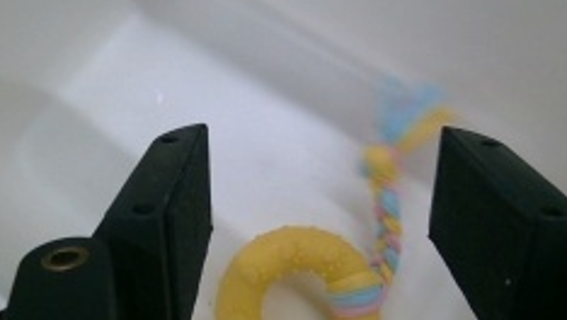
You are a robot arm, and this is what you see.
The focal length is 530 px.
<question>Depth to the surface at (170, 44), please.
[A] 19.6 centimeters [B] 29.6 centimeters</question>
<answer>[B] 29.6 centimeters</answer>
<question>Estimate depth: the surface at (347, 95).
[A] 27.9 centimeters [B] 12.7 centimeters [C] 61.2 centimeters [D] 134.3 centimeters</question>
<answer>[A] 27.9 centimeters</answer>
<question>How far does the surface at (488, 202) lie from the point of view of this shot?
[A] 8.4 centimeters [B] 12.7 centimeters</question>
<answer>[A] 8.4 centimeters</answer>
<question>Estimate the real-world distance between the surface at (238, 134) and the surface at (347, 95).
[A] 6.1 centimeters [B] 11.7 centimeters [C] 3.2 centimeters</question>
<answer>[A] 6.1 centimeters</answer>
